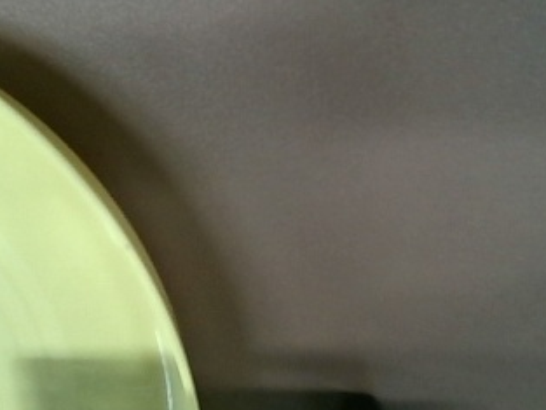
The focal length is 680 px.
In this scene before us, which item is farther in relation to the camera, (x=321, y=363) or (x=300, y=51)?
(x=321, y=363)

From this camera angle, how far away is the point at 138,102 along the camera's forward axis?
0.132 metres

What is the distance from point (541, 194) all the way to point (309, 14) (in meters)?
0.054

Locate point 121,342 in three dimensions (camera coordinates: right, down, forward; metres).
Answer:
(-0.033, 0.029, 0.144)

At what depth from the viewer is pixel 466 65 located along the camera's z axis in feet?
0.402

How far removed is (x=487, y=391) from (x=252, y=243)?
0.186 feet

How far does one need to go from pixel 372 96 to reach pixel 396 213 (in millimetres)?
23

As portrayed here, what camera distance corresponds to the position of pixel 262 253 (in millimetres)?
140

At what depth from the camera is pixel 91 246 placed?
0.136m

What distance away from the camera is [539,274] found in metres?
0.134

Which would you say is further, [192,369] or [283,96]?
[192,369]

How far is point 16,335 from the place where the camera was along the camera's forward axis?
0.150 meters

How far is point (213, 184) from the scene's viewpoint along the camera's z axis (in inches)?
5.35

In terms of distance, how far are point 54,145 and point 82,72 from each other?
0.017 meters

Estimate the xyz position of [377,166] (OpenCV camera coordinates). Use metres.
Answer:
(0.020, -0.007, 0.131)

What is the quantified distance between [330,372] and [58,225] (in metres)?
0.065

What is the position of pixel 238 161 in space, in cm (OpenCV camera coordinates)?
(-0.7, -0.9, 13.4)

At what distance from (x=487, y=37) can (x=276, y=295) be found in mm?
65

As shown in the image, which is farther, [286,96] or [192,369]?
[192,369]

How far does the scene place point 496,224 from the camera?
0.432ft

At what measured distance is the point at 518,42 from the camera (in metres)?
0.120
